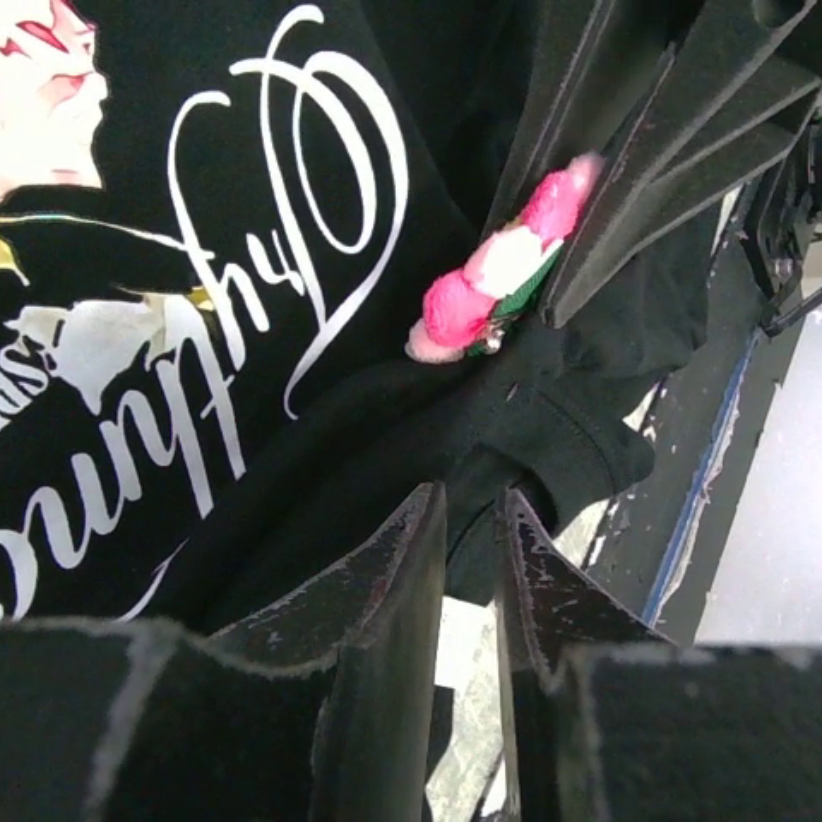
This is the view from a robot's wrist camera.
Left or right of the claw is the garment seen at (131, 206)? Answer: Left.
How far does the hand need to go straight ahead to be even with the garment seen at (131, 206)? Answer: About 4.4 cm.
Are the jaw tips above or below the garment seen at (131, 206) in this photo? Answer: Below.
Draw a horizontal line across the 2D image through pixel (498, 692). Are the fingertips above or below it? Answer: Above.
